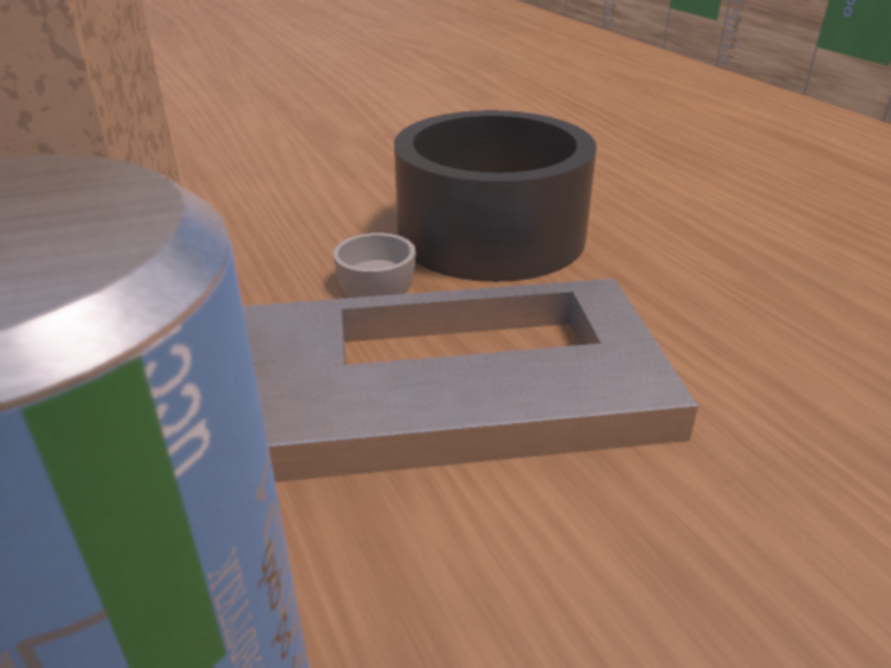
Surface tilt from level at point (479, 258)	90 deg
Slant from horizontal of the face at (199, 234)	45 deg
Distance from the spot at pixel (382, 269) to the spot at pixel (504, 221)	5.6 centimetres
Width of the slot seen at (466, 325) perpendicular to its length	3.6 centimetres
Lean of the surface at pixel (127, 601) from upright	0 deg
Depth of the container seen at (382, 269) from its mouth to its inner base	1.2 centimetres
